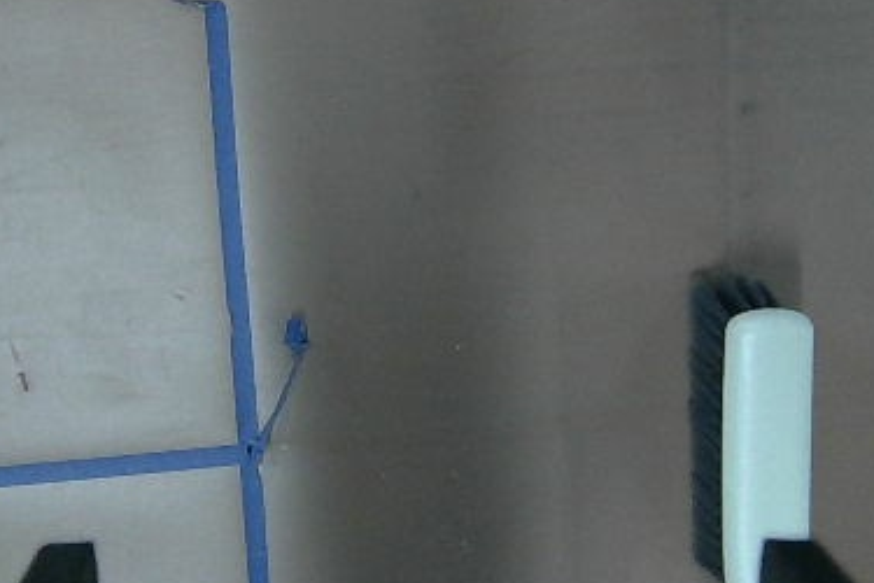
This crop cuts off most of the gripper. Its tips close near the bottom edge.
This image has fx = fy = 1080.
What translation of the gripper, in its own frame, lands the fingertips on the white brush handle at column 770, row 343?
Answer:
6.5 in right, 2.0 in down and 12.0 in forward
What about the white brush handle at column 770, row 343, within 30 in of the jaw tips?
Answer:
Yep
